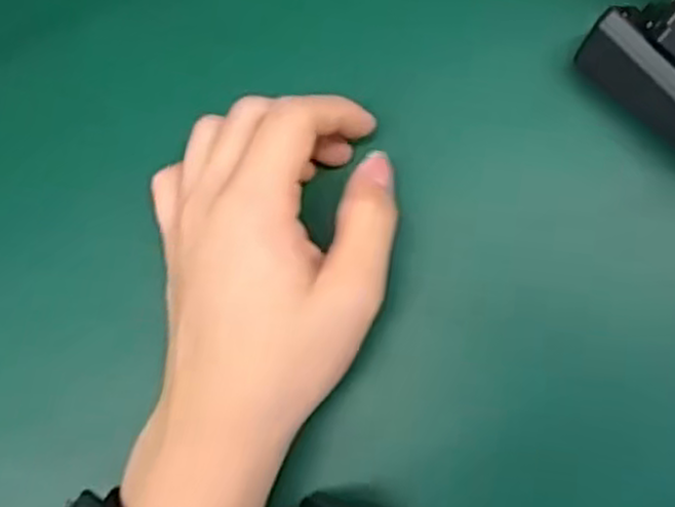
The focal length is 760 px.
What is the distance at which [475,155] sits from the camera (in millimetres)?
338

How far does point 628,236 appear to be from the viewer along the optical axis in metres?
0.313

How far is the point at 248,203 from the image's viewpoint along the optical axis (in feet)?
0.853

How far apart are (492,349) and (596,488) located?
0.234 ft

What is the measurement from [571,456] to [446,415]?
5.7 centimetres

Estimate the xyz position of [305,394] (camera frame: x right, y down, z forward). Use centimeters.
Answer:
(-0.9, 4.6, 26.9)

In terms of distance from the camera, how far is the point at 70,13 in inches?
14.33

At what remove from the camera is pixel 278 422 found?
0.268 m

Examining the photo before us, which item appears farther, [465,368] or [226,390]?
[465,368]

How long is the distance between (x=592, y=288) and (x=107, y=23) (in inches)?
9.87

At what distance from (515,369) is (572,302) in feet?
0.130

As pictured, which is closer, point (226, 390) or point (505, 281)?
point (226, 390)

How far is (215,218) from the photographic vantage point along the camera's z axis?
26.3 centimetres

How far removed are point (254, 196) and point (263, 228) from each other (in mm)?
11

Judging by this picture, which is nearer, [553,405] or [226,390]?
[226,390]

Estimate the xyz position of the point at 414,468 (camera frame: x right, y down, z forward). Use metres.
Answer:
(0.036, 0.091, 0.340)

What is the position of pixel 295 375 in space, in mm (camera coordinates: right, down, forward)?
(-12, 39, 265)

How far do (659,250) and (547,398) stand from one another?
0.267 feet

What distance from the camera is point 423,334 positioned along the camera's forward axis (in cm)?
34.5

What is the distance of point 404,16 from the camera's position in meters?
0.336

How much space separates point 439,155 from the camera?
1.127 feet
